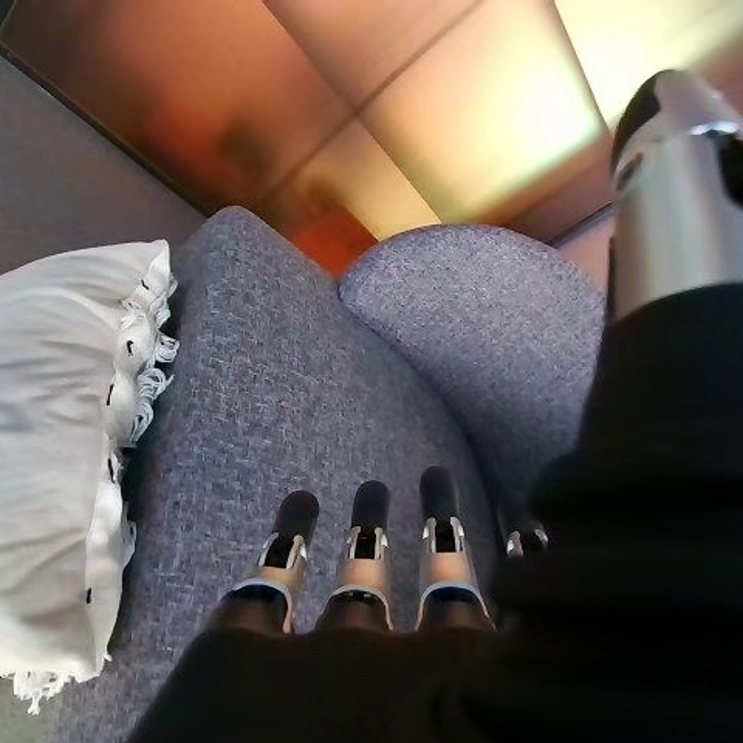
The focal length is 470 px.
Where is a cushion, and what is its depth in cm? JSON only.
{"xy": [11, 463], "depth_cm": 34.6}
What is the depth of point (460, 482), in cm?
76.9
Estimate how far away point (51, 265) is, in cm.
44.7
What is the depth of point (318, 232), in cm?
125.5
